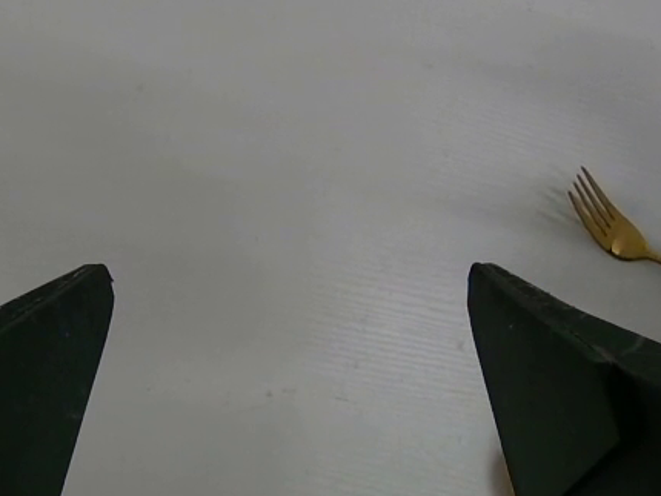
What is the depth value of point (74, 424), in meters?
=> It's about 0.129 meters away.
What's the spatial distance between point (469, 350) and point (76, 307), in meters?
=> My estimate is 0.198 meters.
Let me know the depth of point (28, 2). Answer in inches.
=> About 11.9 inches.
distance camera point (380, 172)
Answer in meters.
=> Approximately 0.304 meters.
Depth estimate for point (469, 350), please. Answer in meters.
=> Roughly 0.283 meters from the viewpoint.
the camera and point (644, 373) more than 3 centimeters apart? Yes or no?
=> yes
